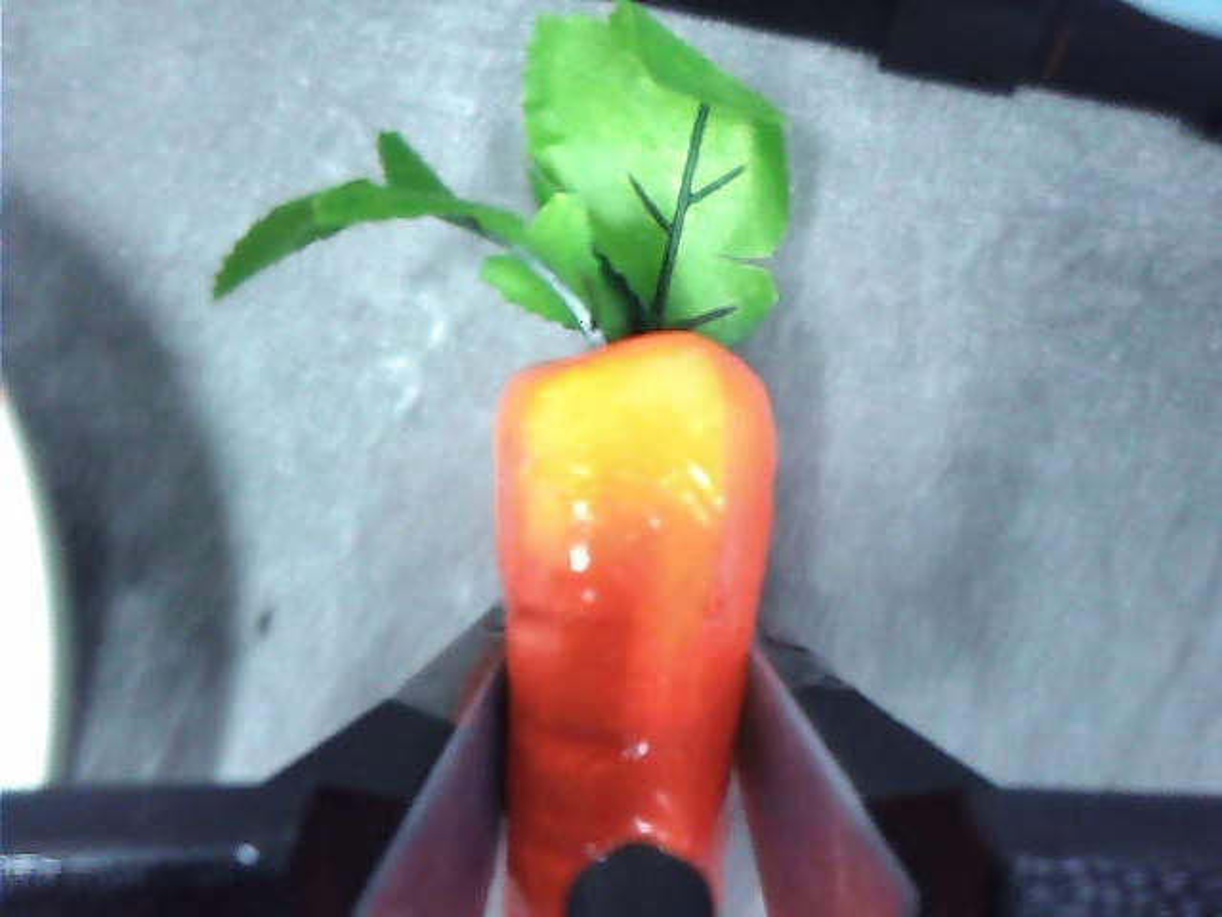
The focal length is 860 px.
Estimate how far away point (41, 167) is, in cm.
16.3
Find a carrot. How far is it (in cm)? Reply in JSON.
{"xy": [634, 444], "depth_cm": 9.6}
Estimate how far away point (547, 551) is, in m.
0.10
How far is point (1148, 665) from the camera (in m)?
0.13
